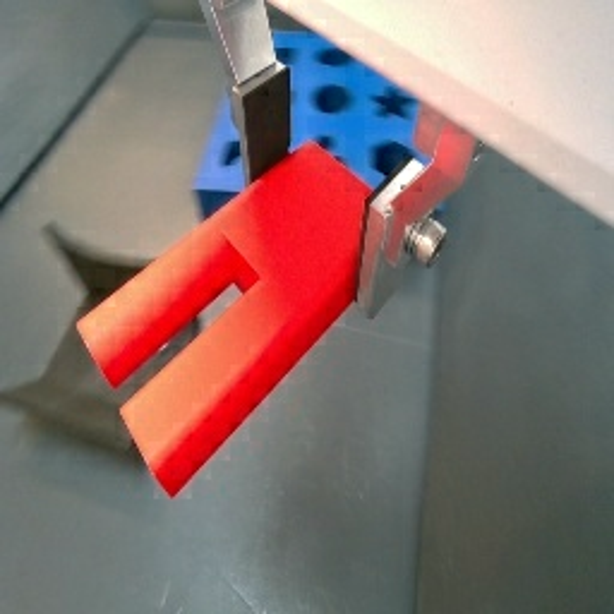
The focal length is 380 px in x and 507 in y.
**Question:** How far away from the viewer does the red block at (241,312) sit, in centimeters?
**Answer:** Close to 12.2 cm.

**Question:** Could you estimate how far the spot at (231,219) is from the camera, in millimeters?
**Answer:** Depth: 142 mm.

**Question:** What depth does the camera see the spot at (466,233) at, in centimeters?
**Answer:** Estimated at 34.0 cm.

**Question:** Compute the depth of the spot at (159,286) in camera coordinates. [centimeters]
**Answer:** That's 12.9 cm.

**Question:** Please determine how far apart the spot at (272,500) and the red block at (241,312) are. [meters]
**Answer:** My estimate is 0.184 m.

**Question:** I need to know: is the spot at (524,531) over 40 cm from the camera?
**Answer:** No.

